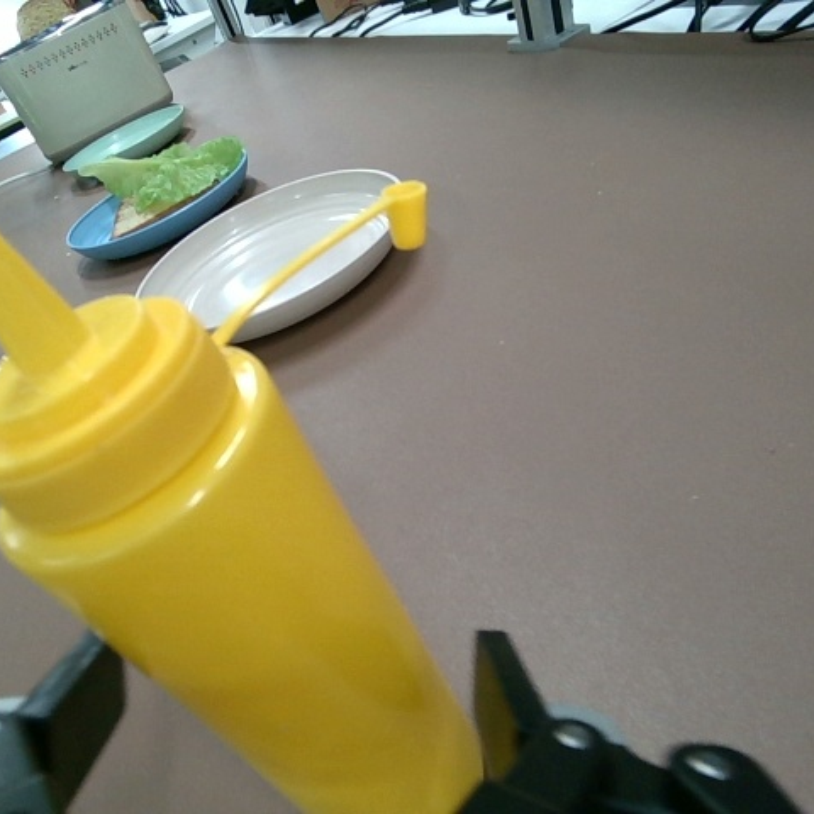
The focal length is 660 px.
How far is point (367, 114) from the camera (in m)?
0.687
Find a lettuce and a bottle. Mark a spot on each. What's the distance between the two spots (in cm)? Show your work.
Lettuce: pixel (156, 182), depth ~ 61.7 cm
Bottle: pixel (148, 467), depth ~ 8.0 cm
Offset in the image plane ~ 27.1 cm
Depth offset = 61.7 - 8.0 = 53.7 cm
Total distance = sqrt(offset in the image plane**2 + depth offset**2) = sqrt(27.1**2 + 53.7**2) = 60.2 cm
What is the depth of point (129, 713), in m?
0.232
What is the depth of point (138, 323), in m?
0.083
